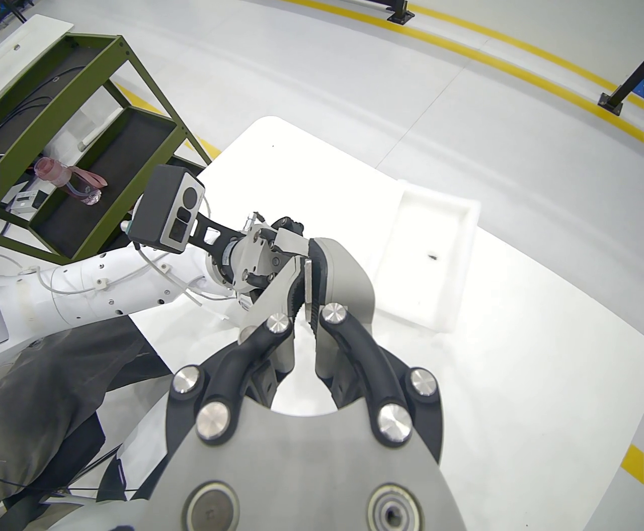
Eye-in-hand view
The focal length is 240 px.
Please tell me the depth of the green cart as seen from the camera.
~88.2 cm
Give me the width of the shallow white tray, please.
~15.3 cm
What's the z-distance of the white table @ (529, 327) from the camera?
~39.1 cm
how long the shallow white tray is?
~25.0 cm
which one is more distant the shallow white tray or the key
the shallow white tray
